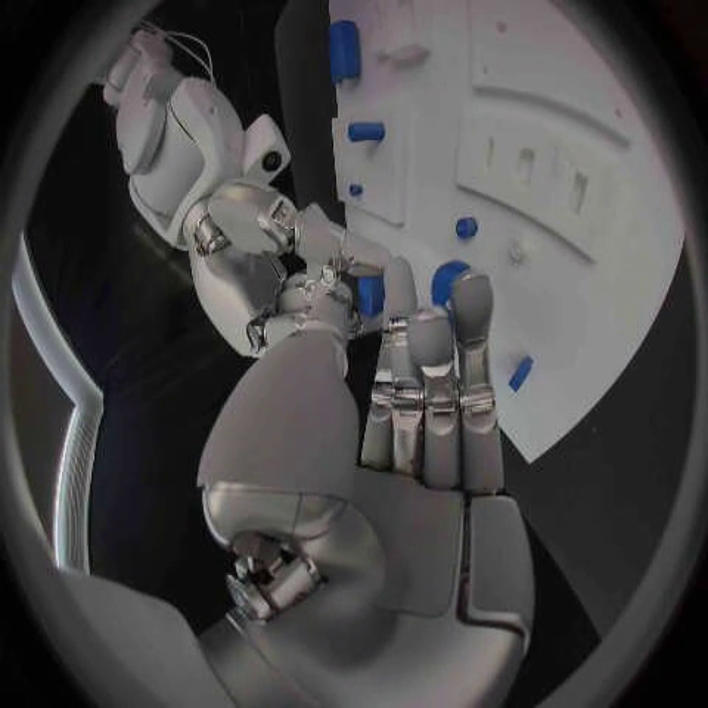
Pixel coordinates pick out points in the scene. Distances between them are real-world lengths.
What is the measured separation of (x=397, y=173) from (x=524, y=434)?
238 millimetres

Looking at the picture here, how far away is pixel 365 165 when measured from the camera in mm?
209

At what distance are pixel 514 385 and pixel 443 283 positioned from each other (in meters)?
0.100

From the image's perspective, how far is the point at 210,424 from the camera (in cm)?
69.8

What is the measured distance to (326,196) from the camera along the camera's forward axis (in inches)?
14.07

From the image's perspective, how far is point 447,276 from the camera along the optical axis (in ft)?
0.570

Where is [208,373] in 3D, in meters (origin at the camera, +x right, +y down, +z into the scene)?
(-0.734, 0.080, 0.830)

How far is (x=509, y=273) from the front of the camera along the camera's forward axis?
129 millimetres

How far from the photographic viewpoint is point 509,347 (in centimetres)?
15.1

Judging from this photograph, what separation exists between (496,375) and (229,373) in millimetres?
993

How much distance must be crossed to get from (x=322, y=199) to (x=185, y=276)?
106.2 centimetres

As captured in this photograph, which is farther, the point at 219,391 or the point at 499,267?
the point at 219,391

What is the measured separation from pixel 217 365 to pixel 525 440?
3.644 ft

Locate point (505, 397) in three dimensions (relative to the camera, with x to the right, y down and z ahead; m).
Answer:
(0.136, 0.032, 0.156)

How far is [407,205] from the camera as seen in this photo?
7.60 inches

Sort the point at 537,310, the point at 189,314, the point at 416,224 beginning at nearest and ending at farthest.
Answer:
the point at 537,310
the point at 416,224
the point at 189,314

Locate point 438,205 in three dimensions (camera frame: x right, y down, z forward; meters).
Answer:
(0.075, -0.111, 0.161)

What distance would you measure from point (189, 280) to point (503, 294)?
138.3 cm

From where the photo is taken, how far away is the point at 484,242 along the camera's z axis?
13.9 centimetres

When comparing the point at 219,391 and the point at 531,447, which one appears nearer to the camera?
the point at 531,447

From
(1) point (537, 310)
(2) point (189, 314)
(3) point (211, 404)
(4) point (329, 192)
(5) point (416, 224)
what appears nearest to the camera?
(1) point (537, 310)

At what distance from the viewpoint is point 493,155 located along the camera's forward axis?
0.320 ft

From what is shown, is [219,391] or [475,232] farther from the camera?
[219,391]
